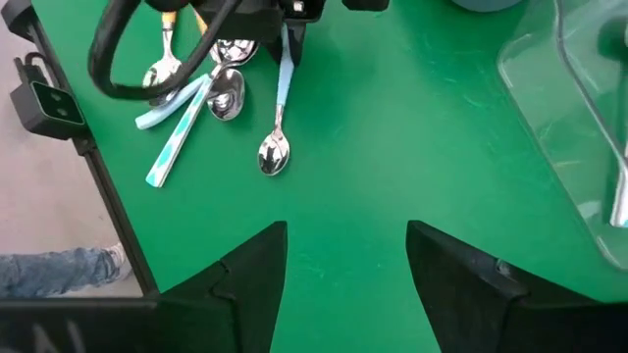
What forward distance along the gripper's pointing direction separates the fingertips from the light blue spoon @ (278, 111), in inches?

8.4 inches

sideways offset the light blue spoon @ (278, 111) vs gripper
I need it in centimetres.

4.6 centimetres left

